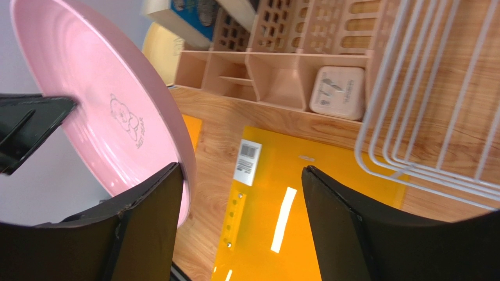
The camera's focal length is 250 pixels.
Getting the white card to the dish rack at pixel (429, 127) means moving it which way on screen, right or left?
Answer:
right
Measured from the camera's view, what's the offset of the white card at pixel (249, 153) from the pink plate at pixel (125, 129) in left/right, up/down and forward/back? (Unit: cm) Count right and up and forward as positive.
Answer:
(10.7, -3.2, 20.4)
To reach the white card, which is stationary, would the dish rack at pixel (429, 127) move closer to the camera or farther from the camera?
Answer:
farther
